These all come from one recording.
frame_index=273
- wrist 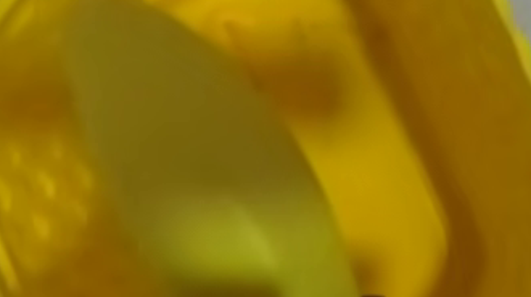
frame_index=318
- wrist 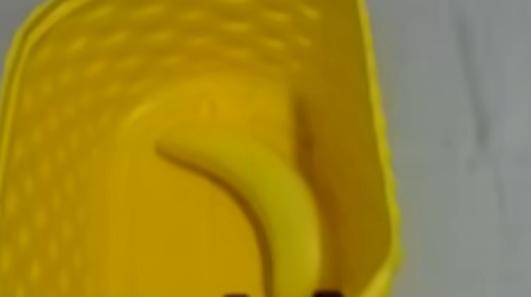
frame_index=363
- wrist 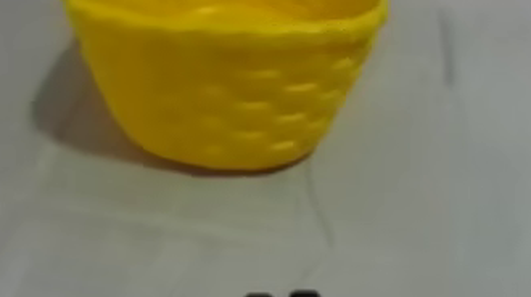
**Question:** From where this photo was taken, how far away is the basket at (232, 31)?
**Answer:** Roughly 31.9 centimetres

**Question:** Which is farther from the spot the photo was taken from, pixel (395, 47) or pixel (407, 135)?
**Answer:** Pixel (395, 47)

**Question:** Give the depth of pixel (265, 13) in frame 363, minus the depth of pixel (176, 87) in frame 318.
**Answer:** 12.8 centimetres

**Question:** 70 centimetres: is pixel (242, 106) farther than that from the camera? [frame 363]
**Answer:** Nope

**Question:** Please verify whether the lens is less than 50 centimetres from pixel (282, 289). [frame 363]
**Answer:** Yep

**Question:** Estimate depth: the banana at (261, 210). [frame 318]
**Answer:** Roughly 38.2 centimetres

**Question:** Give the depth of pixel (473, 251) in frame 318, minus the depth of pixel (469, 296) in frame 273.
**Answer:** 9.3 centimetres

